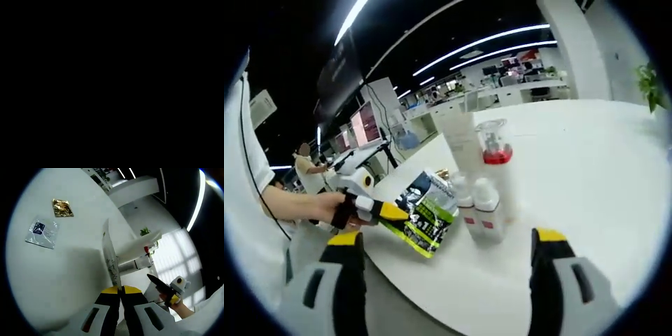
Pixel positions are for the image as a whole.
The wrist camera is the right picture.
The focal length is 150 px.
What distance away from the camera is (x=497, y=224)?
178 mm

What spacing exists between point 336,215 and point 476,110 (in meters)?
2.14

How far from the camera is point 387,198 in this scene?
46.6 cm

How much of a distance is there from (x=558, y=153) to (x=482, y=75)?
5.42 metres

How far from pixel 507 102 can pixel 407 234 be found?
233.1cm

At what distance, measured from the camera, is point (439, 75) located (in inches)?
187.47

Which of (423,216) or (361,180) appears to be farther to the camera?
(361,180)

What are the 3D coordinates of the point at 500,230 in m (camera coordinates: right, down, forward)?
(0.077, 0.091, 0.186)

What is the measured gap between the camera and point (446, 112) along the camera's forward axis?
271.8cm

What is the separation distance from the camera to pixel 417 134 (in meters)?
3.73

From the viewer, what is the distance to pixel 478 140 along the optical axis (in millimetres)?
192

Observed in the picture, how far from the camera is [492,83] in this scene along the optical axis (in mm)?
4126

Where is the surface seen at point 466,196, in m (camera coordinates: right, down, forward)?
(0.026, 0.038, 0.183)

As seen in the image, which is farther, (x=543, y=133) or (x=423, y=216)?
(x=543, y=133)

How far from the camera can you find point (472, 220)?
19.7 cm

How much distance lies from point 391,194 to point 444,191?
11.23 inches

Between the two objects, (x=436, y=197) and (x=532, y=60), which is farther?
(x=532, y=60)
